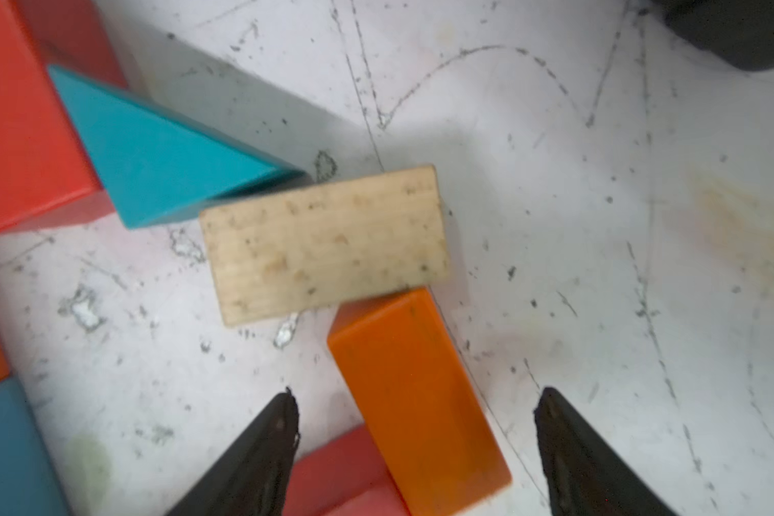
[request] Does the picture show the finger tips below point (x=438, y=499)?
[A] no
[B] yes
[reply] A
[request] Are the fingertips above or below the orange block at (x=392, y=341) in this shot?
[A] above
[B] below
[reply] B
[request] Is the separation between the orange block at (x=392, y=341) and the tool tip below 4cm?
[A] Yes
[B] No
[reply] A
